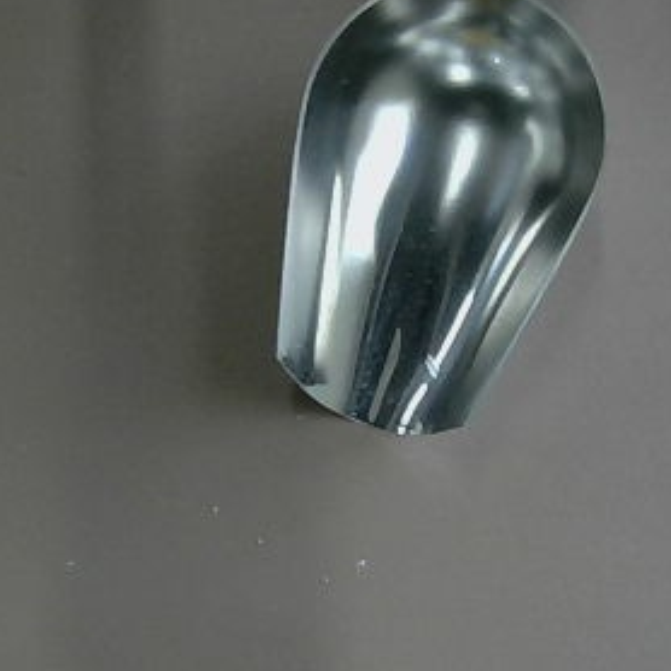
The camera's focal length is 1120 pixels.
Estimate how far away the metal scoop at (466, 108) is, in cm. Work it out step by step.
Physical size ≈ 9.2 cm
Endpoints: (304, 90), (602, 123)
Size in pixels = √((602 − 304)² + (123 − 90)²) = 300 px
Distance from the camera = focal length × physical size ÷ size in pixels = 1120 × 9.2 ÷ 300 = 34.3 cm
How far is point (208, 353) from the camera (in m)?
0.391
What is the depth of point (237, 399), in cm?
38.9
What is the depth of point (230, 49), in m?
0.396
